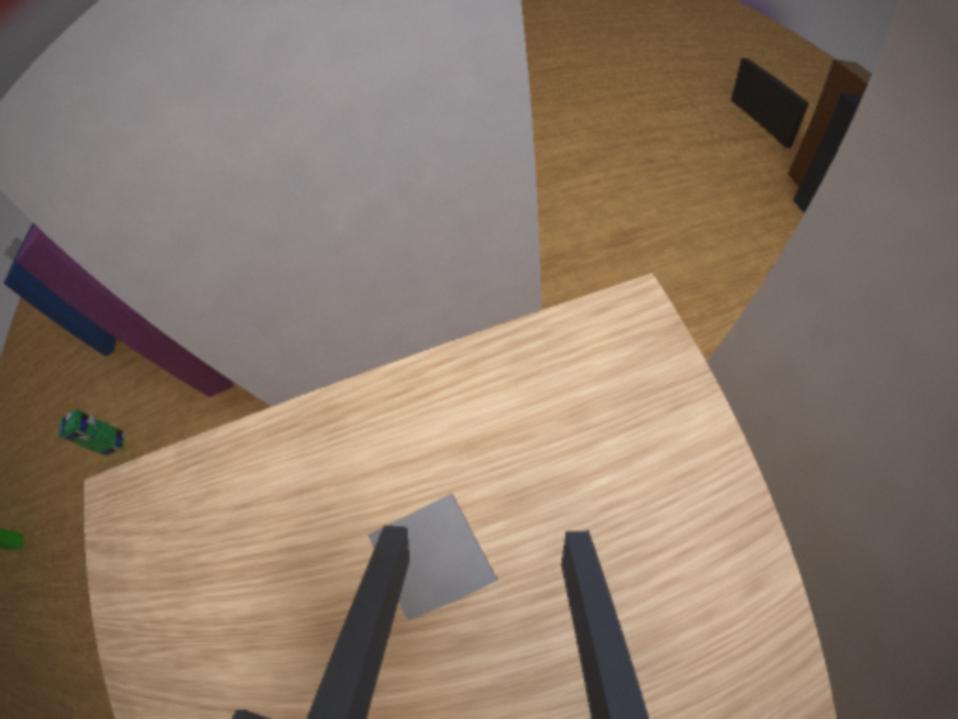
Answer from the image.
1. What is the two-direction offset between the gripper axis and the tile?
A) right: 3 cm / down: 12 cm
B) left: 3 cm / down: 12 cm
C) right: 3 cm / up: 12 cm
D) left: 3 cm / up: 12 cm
B) left: 3 cm / down: 12 cm
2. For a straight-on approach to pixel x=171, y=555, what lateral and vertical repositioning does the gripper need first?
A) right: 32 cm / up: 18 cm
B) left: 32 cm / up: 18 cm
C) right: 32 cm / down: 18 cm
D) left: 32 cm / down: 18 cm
D) left: 32 cm / down: 18 cm
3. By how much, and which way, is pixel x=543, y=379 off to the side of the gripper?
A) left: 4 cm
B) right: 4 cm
B) right: 4 cm
